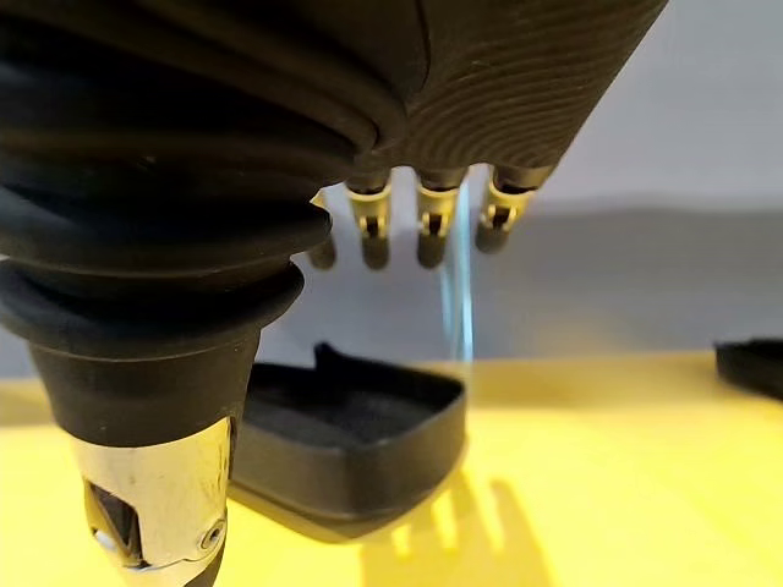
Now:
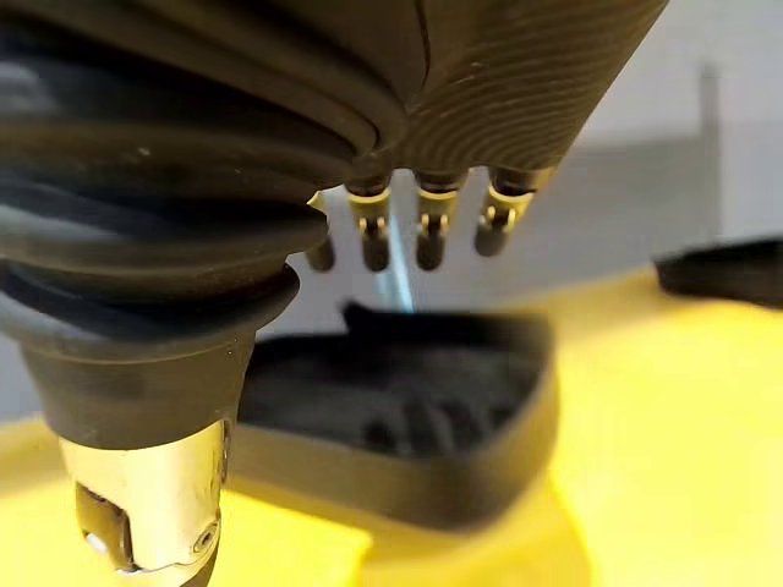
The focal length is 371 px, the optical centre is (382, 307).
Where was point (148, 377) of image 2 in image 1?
on the gripper
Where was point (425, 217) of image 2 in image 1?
on the gripper
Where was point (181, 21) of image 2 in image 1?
on the gripper
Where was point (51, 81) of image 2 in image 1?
on the gripper
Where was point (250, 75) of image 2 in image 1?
on the gripper
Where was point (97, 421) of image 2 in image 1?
on the gripper
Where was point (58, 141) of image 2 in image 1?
on the gripper
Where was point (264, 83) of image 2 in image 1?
on the gripper
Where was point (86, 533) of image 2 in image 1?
on the gripper
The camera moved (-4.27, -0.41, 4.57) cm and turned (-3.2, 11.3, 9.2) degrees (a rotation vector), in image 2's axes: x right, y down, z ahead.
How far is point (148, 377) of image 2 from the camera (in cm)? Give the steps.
Match in image 1: it moves with the camera, so can't triangulate
Estimated depth: about 6.3 cm
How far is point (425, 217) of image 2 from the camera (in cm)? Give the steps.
Match in image 1: it moves with the camera, so can't triangulate
Estimated depth: about 16.1 cm
